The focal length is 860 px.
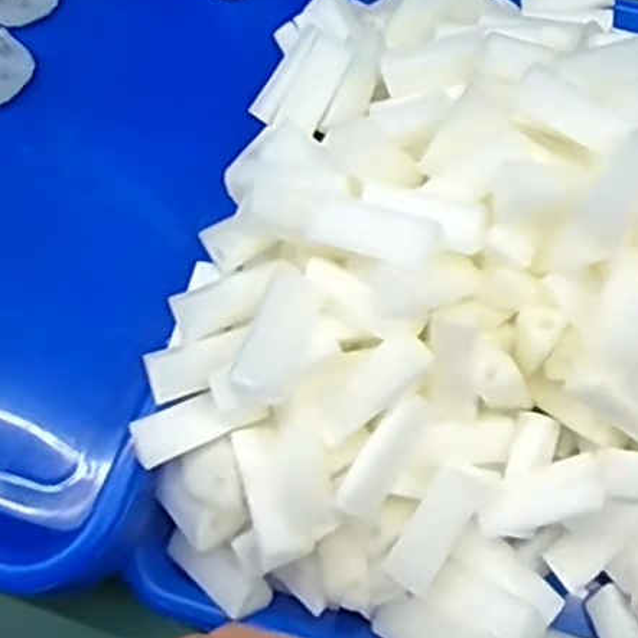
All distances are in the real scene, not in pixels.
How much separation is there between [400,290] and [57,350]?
1.067 ft

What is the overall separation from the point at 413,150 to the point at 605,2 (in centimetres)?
15.9

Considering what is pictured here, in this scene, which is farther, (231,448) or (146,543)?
(146,543)

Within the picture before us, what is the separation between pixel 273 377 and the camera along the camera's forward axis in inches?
11.52

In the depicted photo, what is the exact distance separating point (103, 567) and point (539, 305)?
185 millimetres

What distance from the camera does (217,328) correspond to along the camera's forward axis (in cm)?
32.4

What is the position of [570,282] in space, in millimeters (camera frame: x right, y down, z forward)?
(92, -13, 305)

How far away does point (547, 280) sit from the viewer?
0.307 meters

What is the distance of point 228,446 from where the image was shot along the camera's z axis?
319 mm

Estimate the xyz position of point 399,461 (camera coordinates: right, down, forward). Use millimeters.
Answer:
(29, 48, 304)

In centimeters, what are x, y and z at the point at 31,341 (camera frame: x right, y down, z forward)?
(-16.6, 1.0, 54.8)

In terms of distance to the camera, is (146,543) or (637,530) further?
(146,543)

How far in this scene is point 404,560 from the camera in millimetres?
311

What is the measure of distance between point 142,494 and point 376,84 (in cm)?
18.3

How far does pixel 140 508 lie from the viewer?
0.338 meters

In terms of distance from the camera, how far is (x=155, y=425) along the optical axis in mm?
316

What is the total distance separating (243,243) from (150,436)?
0.074 metres

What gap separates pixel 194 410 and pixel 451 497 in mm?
95

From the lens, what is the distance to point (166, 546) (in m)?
0.355

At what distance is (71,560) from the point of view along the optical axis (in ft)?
1.063
